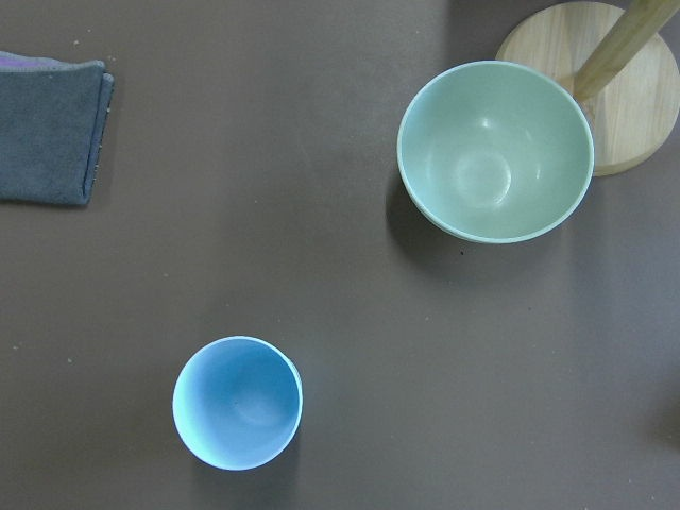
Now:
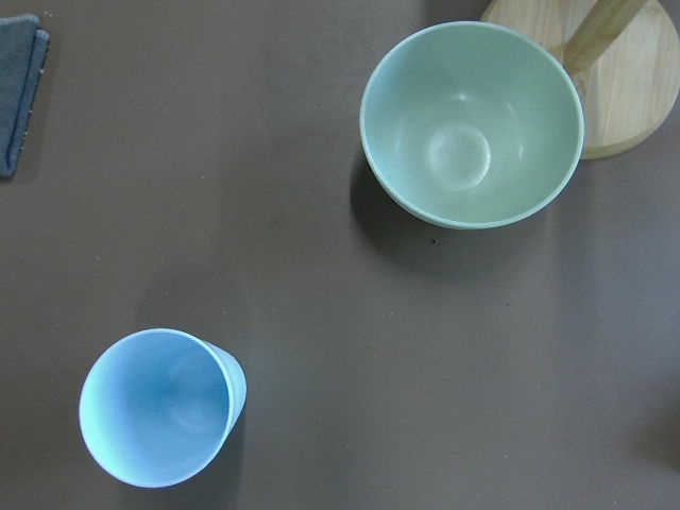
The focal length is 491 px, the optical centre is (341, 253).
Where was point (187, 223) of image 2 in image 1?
[243, 242]
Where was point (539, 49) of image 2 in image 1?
[552, 84]
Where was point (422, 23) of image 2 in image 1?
[445, 57]
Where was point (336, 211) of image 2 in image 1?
[374, 229]
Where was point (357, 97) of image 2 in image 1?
[389, 126]
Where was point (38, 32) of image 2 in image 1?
[105, 75]
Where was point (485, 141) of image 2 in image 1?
[505, 164]
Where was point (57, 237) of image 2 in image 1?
[130, 257]
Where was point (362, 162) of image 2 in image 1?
[397, 184]
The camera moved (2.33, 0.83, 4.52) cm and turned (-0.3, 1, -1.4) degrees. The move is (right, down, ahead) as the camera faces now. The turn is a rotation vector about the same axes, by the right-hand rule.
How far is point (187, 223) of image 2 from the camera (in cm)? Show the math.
Same point in image 1: (243, 242)
Lens distortion: small
Without the rotation = (243, 242) rotated by (0.3, -1, 1.4) degrees = (234, 237)
Disparity in x = 234 − 187 = 47 px
Pixels from centre = 234 − 341 = -107 px
Depth = (focal length × move right − pixels from centre × move ahead) / disparity = (491 × 2.33 − (-107) × 4.52) / 47 = (1144.03 − (-483.64)) / 47 = 1627.67 / 47 = 34.6 cm
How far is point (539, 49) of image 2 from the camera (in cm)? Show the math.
Same point in image 1: (552, 84)
Lens distortion: small
Without the rotation = (552, 84) rotated by (0.3, -1, 1.4) degrees = (546, 87)
Disparity in y = 87 − 49 = 38 px
Pixels from centre = 87 − 253 = -166 px
Depth = (focal length × move down − pixels from centre × move ahead) / disparity = (491 × 0.83 − (-166) × 4.52) / 38 = (407.53 − (-750.32)) / 38 = 1157.85 / 38 = 30.5 cm
